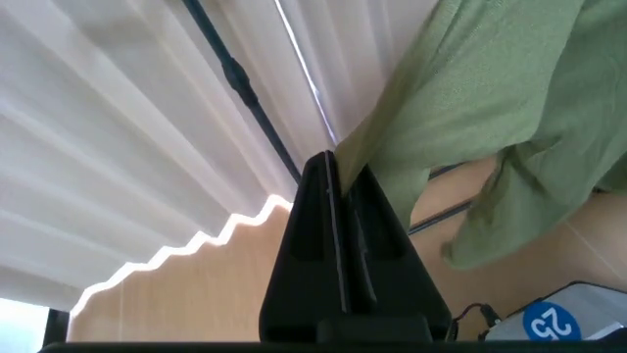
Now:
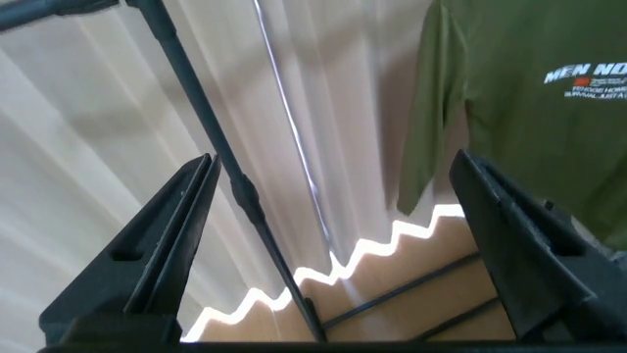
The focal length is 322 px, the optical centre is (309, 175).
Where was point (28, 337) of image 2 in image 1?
[90, 234]
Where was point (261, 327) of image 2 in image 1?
[279, 227]
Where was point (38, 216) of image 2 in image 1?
[74, 124]
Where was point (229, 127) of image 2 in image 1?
[227, 32]
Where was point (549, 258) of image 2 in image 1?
on the gripper
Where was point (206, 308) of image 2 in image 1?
[231, 213]
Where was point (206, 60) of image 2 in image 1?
out of view
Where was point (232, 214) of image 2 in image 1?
[240, 119]
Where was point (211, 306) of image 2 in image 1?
[235, 211]
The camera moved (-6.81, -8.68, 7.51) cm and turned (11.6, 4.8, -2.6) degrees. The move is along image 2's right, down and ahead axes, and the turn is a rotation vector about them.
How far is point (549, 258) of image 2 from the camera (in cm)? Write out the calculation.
Same point in image 1: it moves with the camera, so can't triangulate
Depth by eye ≈ 9.6 cm
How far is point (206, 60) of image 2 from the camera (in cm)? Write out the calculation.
Same point in image 1: out of view, so can't triangulate
Depth by eye ≈ 61.8 cm
